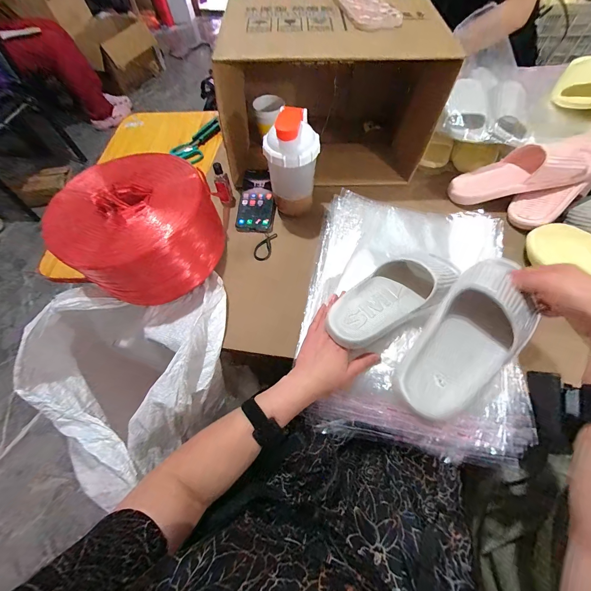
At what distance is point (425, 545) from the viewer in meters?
0.403

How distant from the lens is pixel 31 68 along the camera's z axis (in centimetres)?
148.7

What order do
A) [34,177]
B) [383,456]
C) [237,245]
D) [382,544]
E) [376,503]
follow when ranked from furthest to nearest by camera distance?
[34,177]
[237,245]
[383,456]
[376,503]
[382,544]

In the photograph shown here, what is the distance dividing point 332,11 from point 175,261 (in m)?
0.554

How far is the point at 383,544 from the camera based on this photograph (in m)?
0.375

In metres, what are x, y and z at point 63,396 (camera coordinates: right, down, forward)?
(-0.398, 0.173, 0.484)

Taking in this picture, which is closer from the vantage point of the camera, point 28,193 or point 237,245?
point 237,245

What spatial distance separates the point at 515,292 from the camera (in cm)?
36.3

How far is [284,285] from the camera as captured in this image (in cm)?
57.6

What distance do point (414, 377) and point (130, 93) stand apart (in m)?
2.859

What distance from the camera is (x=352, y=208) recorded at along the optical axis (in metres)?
0.556

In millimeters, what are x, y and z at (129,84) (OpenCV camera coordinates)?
(-1272, -1613, 2159)

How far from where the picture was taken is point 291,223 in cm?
61.8

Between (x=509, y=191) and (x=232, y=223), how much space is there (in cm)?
58.2

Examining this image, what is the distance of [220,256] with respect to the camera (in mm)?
557

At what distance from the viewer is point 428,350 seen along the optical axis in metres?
0.376

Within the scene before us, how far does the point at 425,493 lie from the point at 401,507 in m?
0.047

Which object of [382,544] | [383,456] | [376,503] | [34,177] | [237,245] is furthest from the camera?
[34,177]

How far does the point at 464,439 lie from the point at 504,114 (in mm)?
660

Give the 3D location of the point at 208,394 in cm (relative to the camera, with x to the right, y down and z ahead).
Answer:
(-15.1, 17.1, 49.0)

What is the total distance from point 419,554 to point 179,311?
1.705 feet

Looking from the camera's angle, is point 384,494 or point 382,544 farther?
point 384,494

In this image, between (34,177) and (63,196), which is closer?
(63,196)
